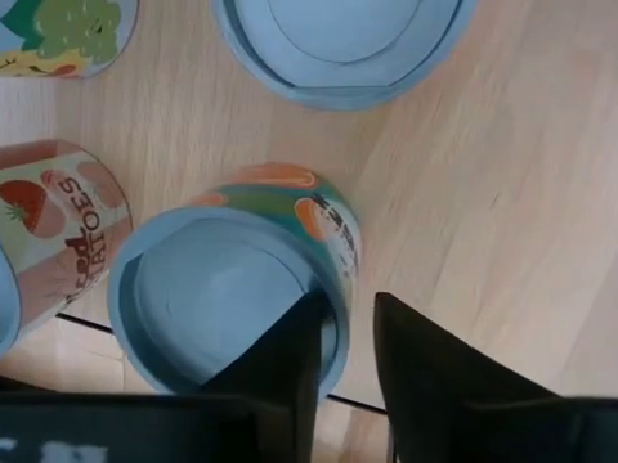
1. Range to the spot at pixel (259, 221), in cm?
about 10 centimeters
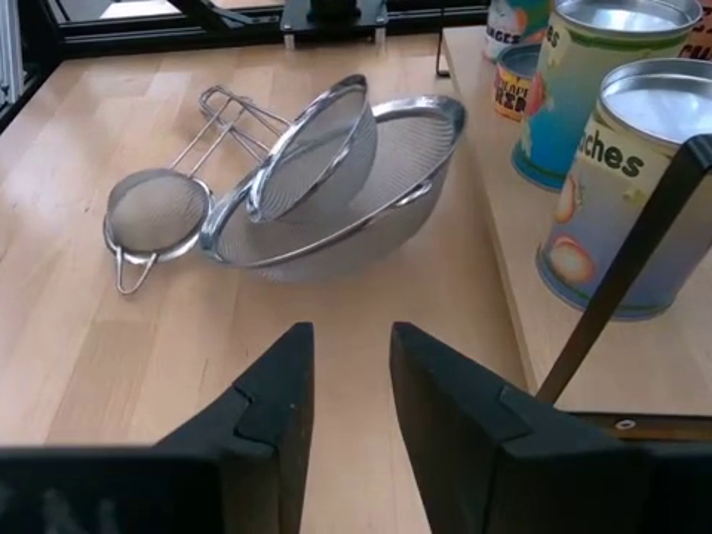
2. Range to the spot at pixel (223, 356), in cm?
about 29 centimeters
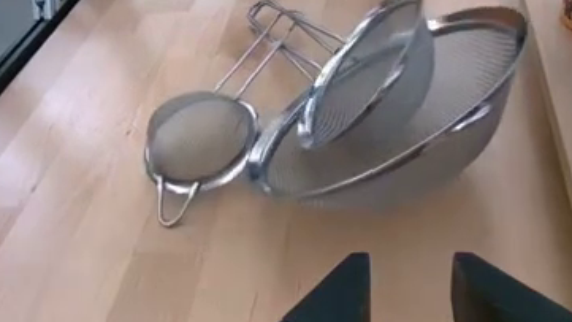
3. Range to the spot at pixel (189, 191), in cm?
about 36 centimeters
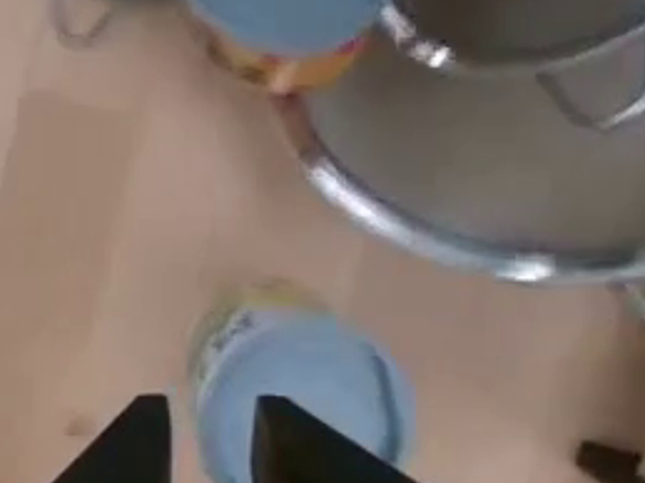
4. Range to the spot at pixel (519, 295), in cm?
about 34 centimeters
